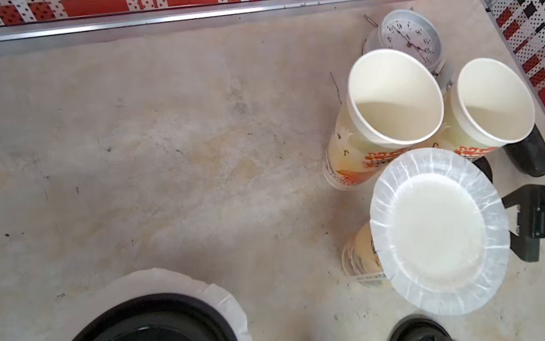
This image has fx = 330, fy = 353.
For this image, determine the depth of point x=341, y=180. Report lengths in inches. 15.1
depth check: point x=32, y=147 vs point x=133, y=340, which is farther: point x=32, y=147
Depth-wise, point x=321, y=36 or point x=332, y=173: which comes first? point x=332, y=173
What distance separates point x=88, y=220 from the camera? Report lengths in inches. 15.2
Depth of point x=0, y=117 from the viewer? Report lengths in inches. 16.3
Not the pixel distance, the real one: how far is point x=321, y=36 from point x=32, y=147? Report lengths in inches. 14.4
